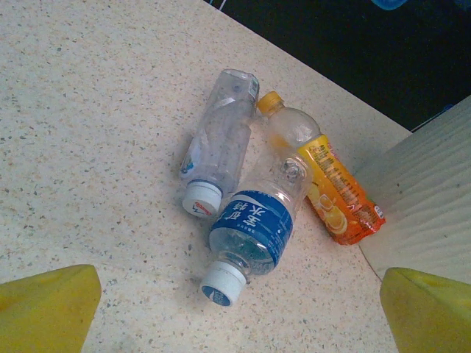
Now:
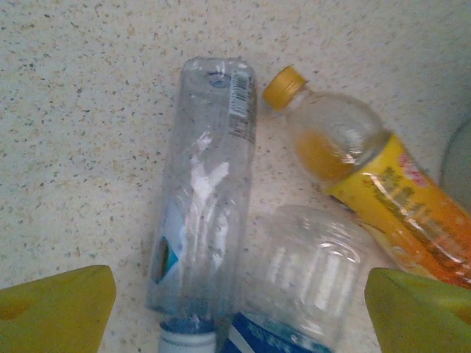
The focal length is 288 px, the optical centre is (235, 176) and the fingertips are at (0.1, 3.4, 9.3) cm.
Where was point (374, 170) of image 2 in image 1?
[315, 144]
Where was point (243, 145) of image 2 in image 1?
[251, 109]
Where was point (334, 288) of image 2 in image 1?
[293, 184]
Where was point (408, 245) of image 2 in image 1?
[330, 192]
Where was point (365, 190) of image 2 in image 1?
[310, 154]
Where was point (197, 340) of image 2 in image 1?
[213, 187]
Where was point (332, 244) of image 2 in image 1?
[294, 163]
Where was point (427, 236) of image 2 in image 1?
[340, 185]
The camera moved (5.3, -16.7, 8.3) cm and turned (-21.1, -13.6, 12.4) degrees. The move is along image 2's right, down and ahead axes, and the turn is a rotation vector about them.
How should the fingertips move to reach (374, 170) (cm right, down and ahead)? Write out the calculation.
In image 1: (315, 144)
Lens distortion: small
Corrected for the turn = (315, 144) rotated by (21.1, 13.6, -12.4) degrees = (389, -14)
Shift in y = -14 - 170 = -184 px
Pixels from centre = -14 - 176 = -190 px
Depth = (focal length · move down - pixels from centre · move ahead) / shift = (288 · (-16.7) - (-190) · 8.3) / (-184) = (-4809.6 - (-1577)) / (-184) = -3232.6 / (-184) = 17.6 cm
Right of the camera = (x - centre x) · depth / focal length = (374 - 235) · 17.6 / 288 = 8.5 cm
Down from the camera = (y - centre y) · depth / focal length = (170 - 176) · 17.6 / 288 = -0.4 cm
Offset = (right, down, depth) - fingertips = (8.5, -0.4, 17.6) - (0.1, 3.4, 9.3) = (8.4, -3.8, 8.3) cm
If I closed now, would that point be between the fingertips? no
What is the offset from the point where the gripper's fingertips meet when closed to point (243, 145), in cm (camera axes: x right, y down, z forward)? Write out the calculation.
In image 1: (251, 109)
Lens distortion: small
Corrected for the turn = (251, 109) rotated by (21.1, 13.6, -12.4) degrees = (300, -36)
Shift in y = -36 - 145 = -181 px
Pixels from centre = -36 - 176 = -212 px
Depth = (focal length · move down - pixels from centre · move ahead) / shift = (288 · (-16.7) - (-212) · 8.3) / (-181) = (-4809.6 - (-1759.6)) / (-181) = -3050 / (-181) = 16.9 cm
Right of the camera = (x - centre x) · depth / focal length = (243 - 235) · 16.9 / 288 = 0.5 cm
Down from the camera = (y - centre y) · depth / focal length = (145 - 176) · 16.9 / 288 = -1.8 cm
Offset = (right, down, depth) - fingertips = (0.5, -1.8, 16.9) - (0.1, 3.4, 9.3) = (0.4, -5.2, 7.6) cm
If I closed now, would that point be between the fingertips? no
